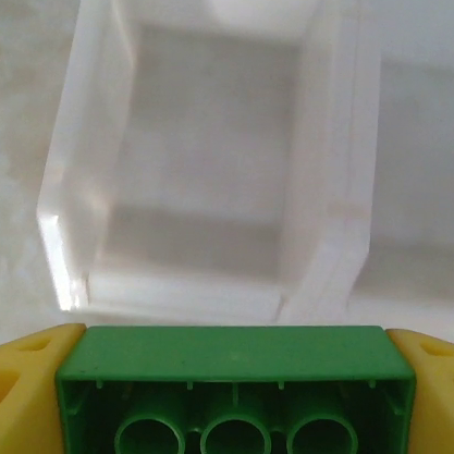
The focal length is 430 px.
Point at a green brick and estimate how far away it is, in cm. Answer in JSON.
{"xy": [140, 389], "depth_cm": 7.6}
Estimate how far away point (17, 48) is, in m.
0.257
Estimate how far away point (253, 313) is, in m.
0.203
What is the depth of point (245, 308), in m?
0.202
